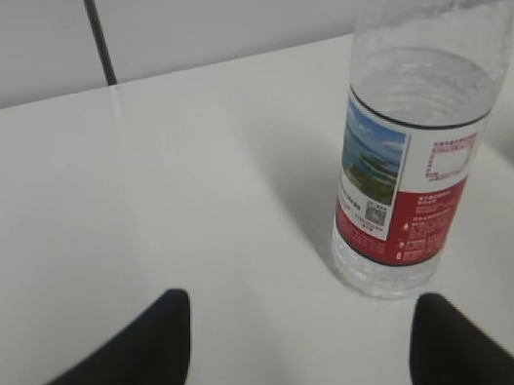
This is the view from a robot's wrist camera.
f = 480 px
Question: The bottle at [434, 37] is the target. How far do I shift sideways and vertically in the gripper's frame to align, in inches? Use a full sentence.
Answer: To line the gripper up with the bottle at [434, 37] in its own frame, it should move 1.8 in right and 2.4 in up.

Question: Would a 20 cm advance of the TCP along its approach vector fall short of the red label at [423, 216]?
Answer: no

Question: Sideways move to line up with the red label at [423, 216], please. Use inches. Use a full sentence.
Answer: The sideways correction needed to align the end effector with the red label at [423, 216] is 2.1 in right.

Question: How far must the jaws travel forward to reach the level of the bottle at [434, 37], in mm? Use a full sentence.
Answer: In the gripper's forward direction, the gap from the tips to the bottle at [434, 37] measures 80 mm.

